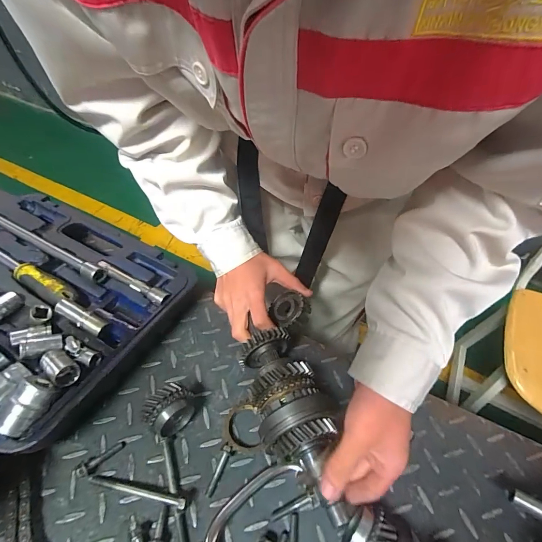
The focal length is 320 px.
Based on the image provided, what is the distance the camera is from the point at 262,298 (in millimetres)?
386

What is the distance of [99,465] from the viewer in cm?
32.0

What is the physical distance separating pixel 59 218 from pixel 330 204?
16.56 inches

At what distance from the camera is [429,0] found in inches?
5.43

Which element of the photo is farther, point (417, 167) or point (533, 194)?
point (533, 194)

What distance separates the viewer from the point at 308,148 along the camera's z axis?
9.12 inches

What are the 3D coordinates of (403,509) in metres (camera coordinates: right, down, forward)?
(0.130, 0.233, 0.308)

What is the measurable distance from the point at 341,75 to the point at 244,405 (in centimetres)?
33.0

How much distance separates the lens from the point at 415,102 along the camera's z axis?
0.17 m

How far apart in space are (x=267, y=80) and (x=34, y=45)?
8.93 inches

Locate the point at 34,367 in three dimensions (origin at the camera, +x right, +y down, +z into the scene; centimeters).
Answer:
(-25.5, 10.3, 33.9)

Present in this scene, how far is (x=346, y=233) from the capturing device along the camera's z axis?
49.2 cm

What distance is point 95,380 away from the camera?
1.096ft

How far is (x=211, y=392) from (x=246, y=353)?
0.07 metres

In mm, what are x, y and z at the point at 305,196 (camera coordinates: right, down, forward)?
(47, -104, 437)

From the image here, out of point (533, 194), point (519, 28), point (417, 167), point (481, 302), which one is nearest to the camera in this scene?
point (519, 28)

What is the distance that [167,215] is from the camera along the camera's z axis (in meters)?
0.41

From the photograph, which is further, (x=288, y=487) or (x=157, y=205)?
(x=157, y=205)

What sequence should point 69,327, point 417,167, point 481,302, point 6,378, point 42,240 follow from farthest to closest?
point 42,240, point 69,327, point 6,378, point 481,302, point 417,167

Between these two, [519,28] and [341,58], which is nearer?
[519,28]

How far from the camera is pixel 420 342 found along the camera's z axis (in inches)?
10.39

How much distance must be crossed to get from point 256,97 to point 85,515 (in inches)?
15.51

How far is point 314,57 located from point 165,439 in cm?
36.4
